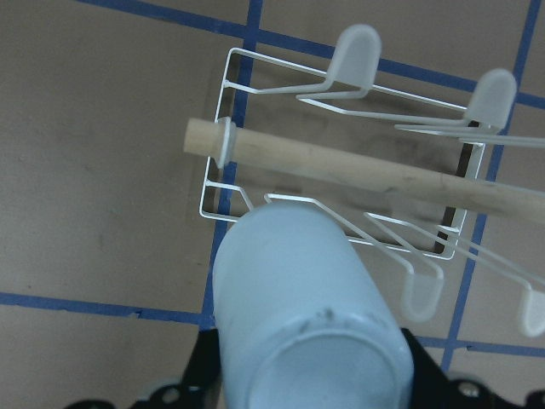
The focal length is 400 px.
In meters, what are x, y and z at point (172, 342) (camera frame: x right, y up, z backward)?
(-0.088, -0.119, -0.343)

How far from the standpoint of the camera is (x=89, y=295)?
325 millimetres

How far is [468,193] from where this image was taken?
16.6cm

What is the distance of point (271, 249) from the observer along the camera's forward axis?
5.76 inches

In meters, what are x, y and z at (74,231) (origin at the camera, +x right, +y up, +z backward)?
(-0.159, -0.021, -0.314)

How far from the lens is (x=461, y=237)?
1.203ft

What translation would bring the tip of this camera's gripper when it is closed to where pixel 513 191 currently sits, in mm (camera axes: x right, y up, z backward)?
(93, 63, -12)

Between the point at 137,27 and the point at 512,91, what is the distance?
0.832ft

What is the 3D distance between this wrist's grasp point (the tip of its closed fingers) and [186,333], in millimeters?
211

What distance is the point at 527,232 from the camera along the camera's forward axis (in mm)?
378

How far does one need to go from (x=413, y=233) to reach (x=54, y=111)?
313mm

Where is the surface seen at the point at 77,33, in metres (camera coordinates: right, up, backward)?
(-0.144, 0.126, -0.290)

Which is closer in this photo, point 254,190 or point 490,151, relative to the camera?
point 254,190

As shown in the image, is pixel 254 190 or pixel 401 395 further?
pixel 254 190

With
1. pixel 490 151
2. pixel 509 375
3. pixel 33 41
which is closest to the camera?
pixel 33 41

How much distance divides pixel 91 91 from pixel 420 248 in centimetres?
30.6

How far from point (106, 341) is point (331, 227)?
258 mm

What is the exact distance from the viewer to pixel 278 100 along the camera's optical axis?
0.321 metres

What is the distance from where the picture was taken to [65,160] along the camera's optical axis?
0.998ft

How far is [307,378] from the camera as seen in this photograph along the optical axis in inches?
4.54

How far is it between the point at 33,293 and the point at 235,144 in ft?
0.867

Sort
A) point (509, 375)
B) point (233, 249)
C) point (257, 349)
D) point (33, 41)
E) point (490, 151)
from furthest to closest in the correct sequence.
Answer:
1. point (509, 375)
2. point (490, 151)
3. point (33, 41)
4. point (233, 249)
5. point (257, 349)

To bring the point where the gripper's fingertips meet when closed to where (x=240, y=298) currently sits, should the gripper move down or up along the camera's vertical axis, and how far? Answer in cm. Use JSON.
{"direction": "up", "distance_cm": 2.6}

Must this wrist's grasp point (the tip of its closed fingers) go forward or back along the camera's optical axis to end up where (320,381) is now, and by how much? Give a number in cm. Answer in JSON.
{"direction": "back", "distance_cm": 4.4}

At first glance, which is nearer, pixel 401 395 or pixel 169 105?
pixel 401 395

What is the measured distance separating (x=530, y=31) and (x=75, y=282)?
44.3 centimetres

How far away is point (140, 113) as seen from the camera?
1.006 ft
